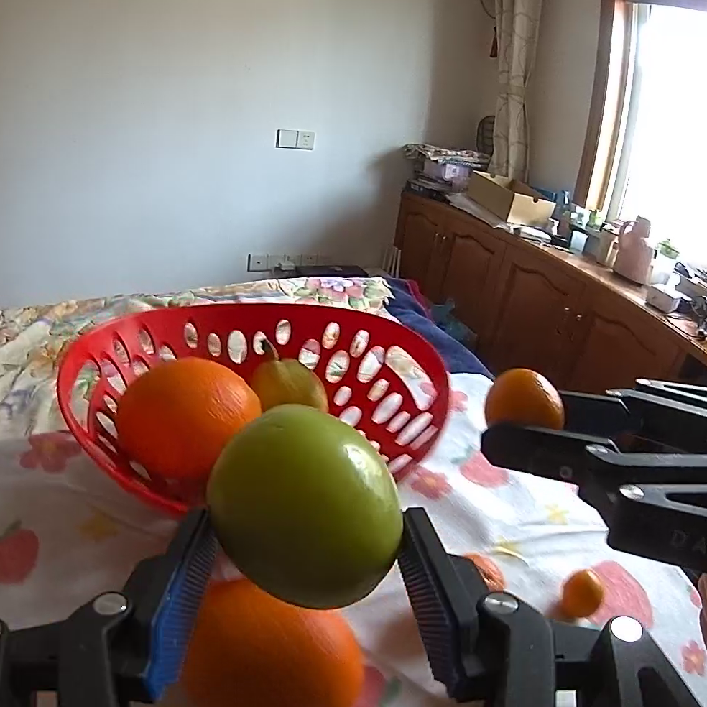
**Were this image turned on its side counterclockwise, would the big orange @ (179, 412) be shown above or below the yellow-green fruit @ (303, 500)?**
Below

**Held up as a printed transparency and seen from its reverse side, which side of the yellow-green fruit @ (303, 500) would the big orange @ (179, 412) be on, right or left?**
Right

